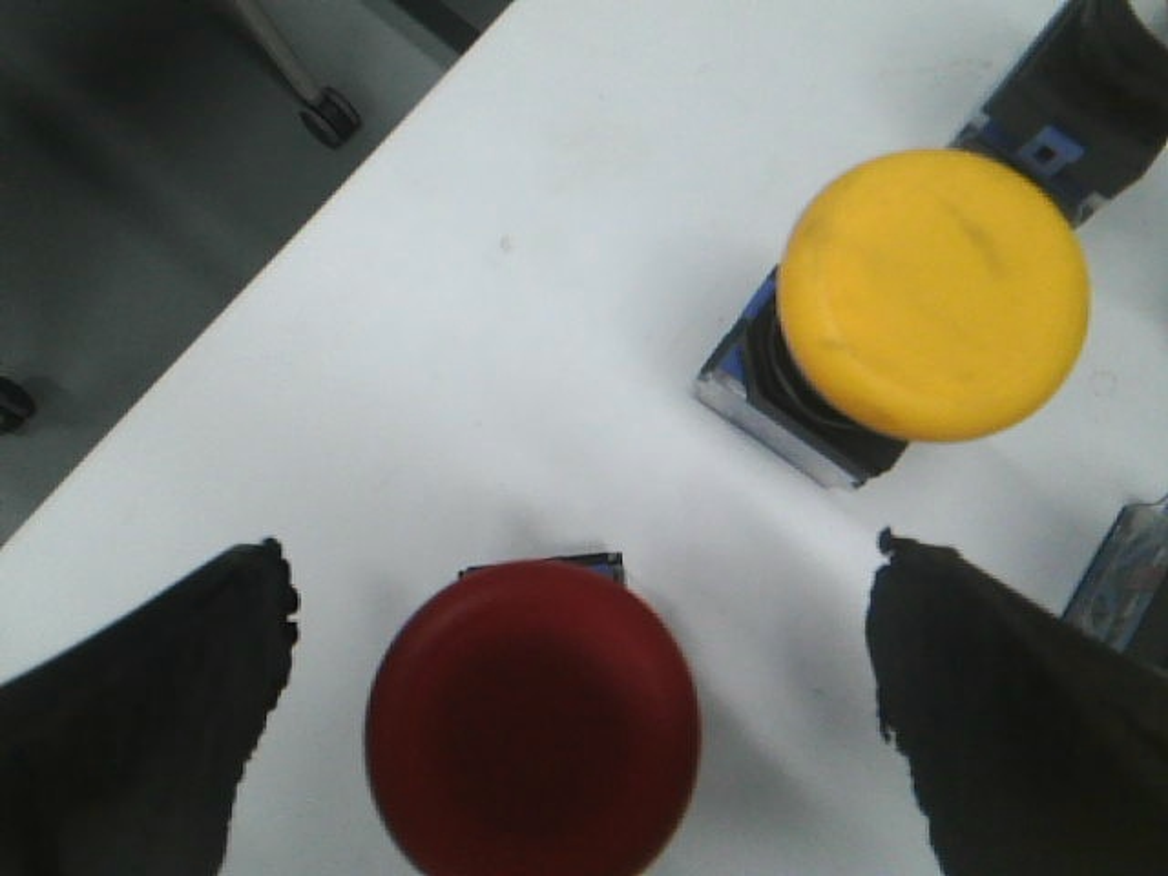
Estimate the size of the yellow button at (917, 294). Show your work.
Real size ~ 3.8 cm
Edges: (778, 294), (1088, 294)
Apparent size = 1088 - 778 = 310 px
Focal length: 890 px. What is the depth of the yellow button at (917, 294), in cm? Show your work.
Depth = focal length * real size / apparent size = 890 * 3.8 / 310 = 10.9 cm
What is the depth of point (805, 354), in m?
0.112
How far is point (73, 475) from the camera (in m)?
0.181
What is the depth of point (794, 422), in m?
0.152
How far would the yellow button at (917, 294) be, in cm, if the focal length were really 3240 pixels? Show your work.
Depth = focal length * real size / apparent size = 3240 * 3.8 / 310 = 39.7 cm
